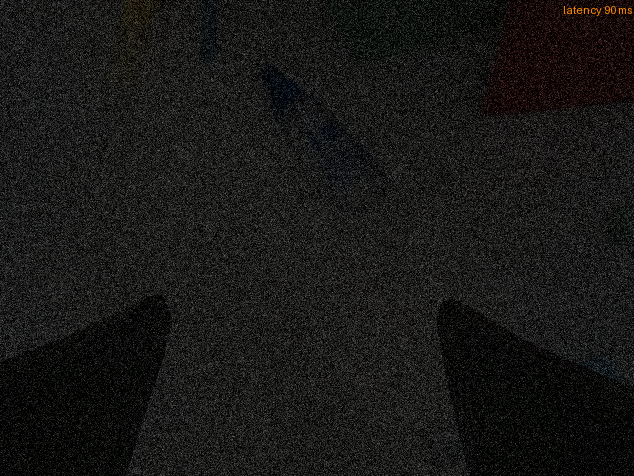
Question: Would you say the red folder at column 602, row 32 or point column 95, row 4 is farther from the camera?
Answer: Of the two, the red folder at column 602, row 32 and point column 95, row 4, the farther is point column 95, row 4.

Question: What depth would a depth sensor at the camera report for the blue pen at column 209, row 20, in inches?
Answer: The blue pen at column 209, row 20 is at a depth of 15 inches.

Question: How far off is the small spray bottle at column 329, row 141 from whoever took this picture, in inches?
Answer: The small spray bottle at column 329, row 141 appears at a camera distance of 13 inches.

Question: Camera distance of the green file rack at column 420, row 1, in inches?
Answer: Along the camera's viewing axis, the green file rack at column 420, row 1 is 14 inches out.

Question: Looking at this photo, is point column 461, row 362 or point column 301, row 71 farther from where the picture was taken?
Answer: Depth comparison of point column 461, row 362 and point column 301, row 71: the farther is point column 301, row 71.

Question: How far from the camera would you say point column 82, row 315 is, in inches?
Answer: From the lens, point column 82, row 315 is about 12 inches away.

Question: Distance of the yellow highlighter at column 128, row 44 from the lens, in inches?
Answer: From the lens, the yellow highlighter at column 128, row 44 is about 15 inches away.

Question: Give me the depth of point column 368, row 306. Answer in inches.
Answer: From the viewpoint of this photo, point column 368, row 306 is 12 inches away.

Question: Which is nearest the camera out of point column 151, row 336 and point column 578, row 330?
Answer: When point column 151, row 336 and point column 578, row 330 are compared by distance to the camera, the closer is point column 151, row 336.

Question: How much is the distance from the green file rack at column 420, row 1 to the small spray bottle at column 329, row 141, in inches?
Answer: The estimated distance from the small spray bottle at column 329, row 141 to the green file rack at column 420, row 1 is 5 inches.

